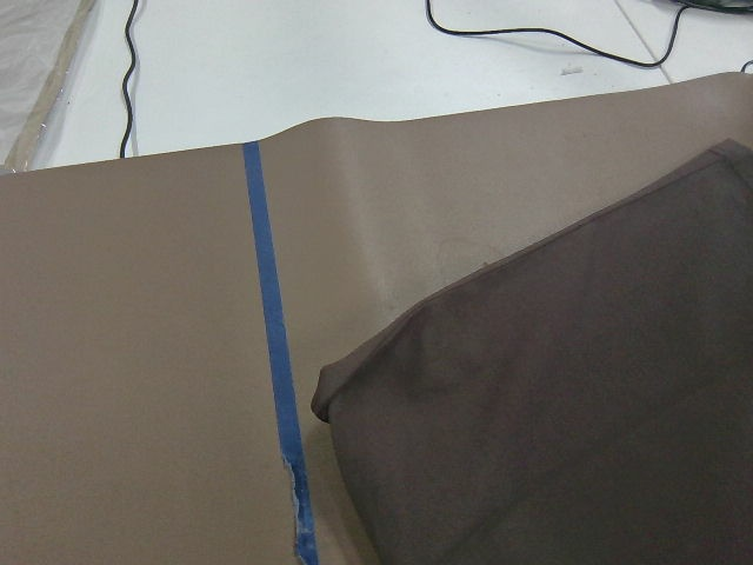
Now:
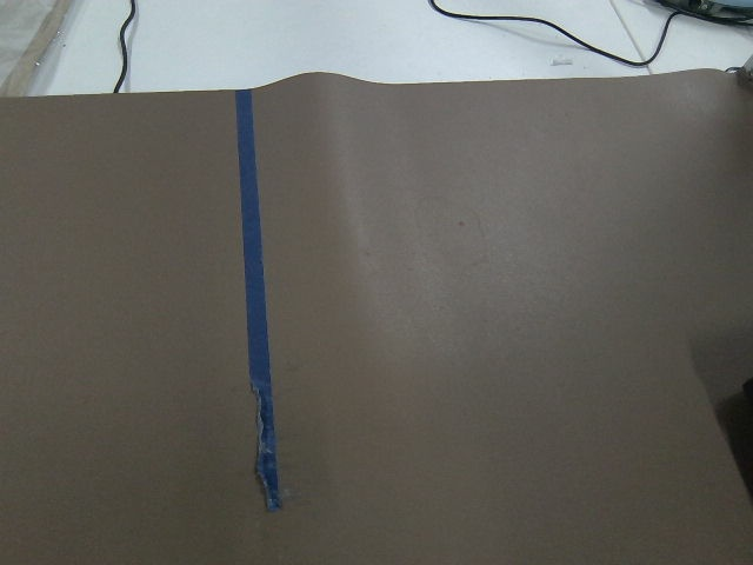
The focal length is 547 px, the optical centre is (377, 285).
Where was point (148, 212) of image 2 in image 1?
[165, 282]
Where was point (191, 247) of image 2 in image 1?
[210, 315]
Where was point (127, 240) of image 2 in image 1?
[146, 314]
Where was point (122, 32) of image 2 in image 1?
[125, 84]
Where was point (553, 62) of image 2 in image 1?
[562, 72]
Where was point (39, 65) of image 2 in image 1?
[45, 126]
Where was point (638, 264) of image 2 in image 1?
[675, 292]
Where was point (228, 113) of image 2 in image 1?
[237, 169]
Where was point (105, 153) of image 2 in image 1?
[116, 223]
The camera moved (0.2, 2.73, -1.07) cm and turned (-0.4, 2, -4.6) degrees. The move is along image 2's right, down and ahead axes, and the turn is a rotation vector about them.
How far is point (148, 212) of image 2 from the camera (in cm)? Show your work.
Same point in image 1: (165, 282)
Lens distortion: small
Corrected for the turn = (165, 282) rotated by (0.4, -2, 4.6) degrees = (144, 260)
Shift in y = 260 - 212 = 48 px
Pixels from centre = 260 - 285 = -25 px
Depth = (focal length * move down - pixels from centre * move ahead) / shift = (547 * 2.73 - (-25) * (-1.07)) / 48 = (1493.31 - 26.75) / 48 = 1466.56 / 48 = 30.6 cm
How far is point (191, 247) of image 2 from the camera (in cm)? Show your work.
Same point in image 1: (210, 315)
Lens distortion: small
Corrected for the turn = (210, 315) rotated by (0.4, -2, 4.6) degrees = (187, 297)
Shift in y = 297 - 247 = 50 px
Pixels from centre = 297 - 285 = 12 px
Depth = (focal length * move down - pixels from centre * move ahead) / shift = (547 * 2.73 - 12 * (-1.07)) / 50 = (1493.31 - (-12.84)) / 50 = 1506.15 / 50 = 30.1 cm
